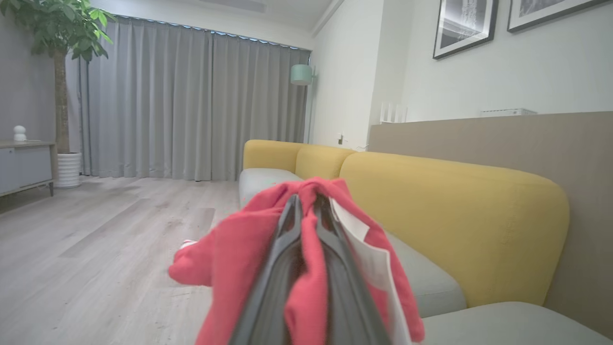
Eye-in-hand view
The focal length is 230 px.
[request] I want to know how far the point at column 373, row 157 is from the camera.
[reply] 1.350m.
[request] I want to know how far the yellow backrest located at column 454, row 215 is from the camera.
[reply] 0.774m.
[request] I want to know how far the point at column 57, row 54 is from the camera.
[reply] 2.081m.
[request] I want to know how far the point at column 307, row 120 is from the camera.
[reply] 3.459m.
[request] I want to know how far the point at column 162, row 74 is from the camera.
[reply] 2.956m.
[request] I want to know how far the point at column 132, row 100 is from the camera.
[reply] 2.913m.
